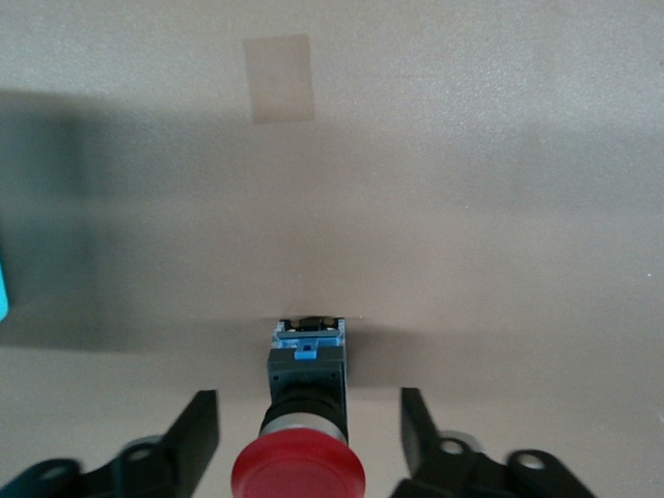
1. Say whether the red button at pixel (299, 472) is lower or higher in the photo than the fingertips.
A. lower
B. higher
A
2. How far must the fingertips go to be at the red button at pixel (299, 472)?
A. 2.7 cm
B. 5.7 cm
B
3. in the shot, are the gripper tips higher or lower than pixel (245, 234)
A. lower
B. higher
A
